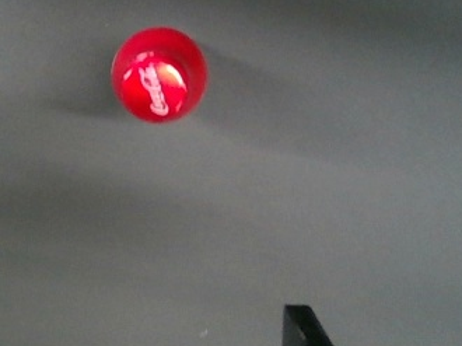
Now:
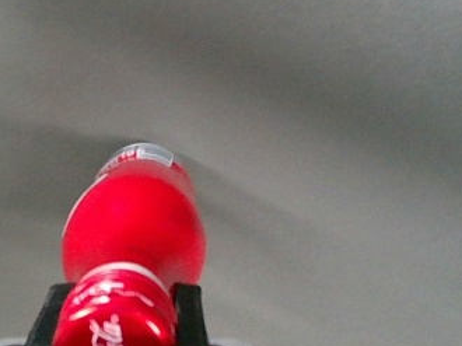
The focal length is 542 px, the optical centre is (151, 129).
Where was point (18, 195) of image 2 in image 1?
[46, 113]
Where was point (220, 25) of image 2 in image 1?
out of view
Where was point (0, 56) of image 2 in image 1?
[12, 3]
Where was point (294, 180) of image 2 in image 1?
[264, 61]
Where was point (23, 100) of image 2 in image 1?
[35, 35]
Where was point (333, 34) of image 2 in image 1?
out of view
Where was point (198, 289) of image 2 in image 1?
on the gripper
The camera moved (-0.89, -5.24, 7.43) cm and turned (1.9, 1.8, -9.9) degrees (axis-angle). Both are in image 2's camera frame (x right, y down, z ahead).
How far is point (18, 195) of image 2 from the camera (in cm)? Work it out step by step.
In image 1: (46, 113)
Lens distortion: small
Without the rotation = (46, 113) rotated by (-1.9, -1.8, 9.9) degrees = (31, 111)
Disparity in y = 111 - 195 = -84 px
Pixels from centre = 111 - 129 = -18 px
Depth = (focal length × move down - pixels from centre × move ahead) / disparity = (542 × (-5.24) - (-18) × 7.43) / (-84) = (-2840.08 - (-133.74)) / (-84) = -2706.34 / (-84) = 32.2 cm
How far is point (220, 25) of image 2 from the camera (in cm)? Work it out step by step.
In image 1: out of view, so can't triangulate
Depth ≈ 30.6 cm
